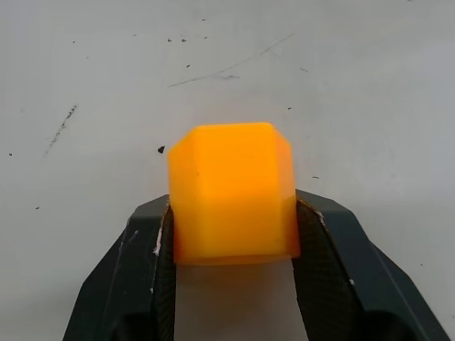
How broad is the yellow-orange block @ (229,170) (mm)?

about 30 mm

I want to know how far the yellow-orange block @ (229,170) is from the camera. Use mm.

about 81 mm

